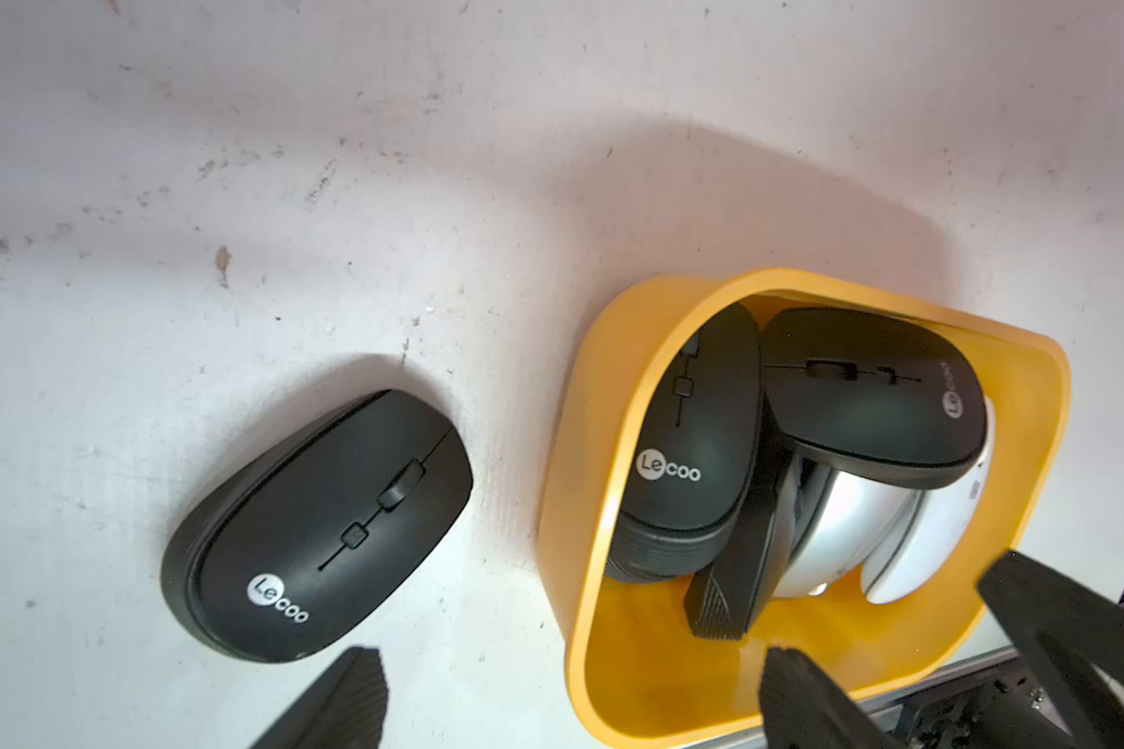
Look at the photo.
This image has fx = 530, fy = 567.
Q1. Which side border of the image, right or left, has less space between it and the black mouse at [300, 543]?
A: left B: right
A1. A

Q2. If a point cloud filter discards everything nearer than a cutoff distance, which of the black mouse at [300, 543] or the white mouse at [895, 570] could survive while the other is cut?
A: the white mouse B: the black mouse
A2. A

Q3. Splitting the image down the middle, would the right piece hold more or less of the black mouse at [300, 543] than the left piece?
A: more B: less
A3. B

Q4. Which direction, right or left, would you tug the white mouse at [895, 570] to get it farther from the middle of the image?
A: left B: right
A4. B

